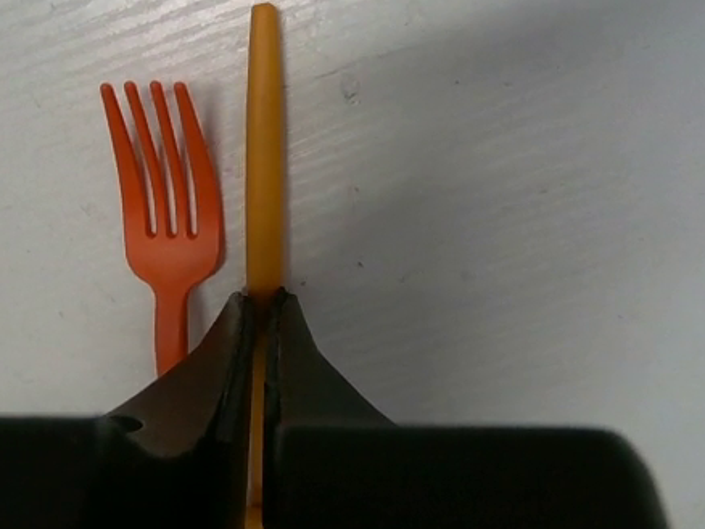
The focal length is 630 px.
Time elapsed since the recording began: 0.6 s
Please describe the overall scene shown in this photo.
The photo looks down on a pale, whitish surface on which an orange fork lies with its tines pointing toward the top of the image. To the right of the fork is a long, slender yellow-orange object, positioned between the dark jaws of a gripper. The right side of the surface is largely empty.
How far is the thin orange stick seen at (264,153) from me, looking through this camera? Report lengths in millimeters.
~132 millimeters
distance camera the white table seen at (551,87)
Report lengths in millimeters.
~132 millimeters
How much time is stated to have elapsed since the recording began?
0.6 seconds
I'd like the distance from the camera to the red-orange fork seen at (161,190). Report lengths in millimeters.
~137 millimeters
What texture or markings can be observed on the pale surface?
The surface shows faint, grain-like streaks along with a few small dark specks.
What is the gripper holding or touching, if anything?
A slender yellow-orange stick-like object
